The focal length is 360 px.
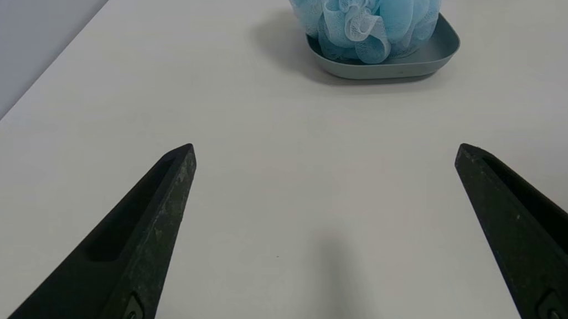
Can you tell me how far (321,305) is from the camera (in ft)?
0.565

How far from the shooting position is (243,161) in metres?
0.247

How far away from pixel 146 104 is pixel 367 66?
18.4cm

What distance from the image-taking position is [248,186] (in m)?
0.230

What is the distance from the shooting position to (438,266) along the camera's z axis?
0.182 metres

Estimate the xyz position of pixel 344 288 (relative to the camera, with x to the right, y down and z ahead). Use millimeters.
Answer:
(30, 65, 178)

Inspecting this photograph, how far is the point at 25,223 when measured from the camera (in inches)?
8.69

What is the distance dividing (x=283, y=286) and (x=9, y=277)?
0.149 m

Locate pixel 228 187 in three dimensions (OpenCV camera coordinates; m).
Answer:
(-0.035, 0.018, 0.230)

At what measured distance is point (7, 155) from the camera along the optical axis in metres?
0.267

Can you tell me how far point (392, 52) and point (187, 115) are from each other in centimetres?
17.4

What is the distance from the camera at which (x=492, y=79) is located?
0.298 meters

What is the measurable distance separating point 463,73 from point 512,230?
0.841ft

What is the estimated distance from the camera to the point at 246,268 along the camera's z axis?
0.622 ft

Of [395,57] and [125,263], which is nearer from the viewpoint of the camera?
[125,263]

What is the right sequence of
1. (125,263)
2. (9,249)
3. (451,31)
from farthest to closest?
1. (451,31)
2. (9,249)
3. (125,263)

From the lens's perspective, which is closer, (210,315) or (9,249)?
(210,315)

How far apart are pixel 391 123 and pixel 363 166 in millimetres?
50

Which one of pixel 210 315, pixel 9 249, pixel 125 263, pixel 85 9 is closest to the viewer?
pixel 125 263

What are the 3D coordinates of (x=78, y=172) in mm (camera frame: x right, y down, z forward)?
(-141, 9, 249)

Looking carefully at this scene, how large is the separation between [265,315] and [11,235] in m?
0.161

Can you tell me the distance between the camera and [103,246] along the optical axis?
80 mm

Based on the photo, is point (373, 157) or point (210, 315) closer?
point (210, 315)
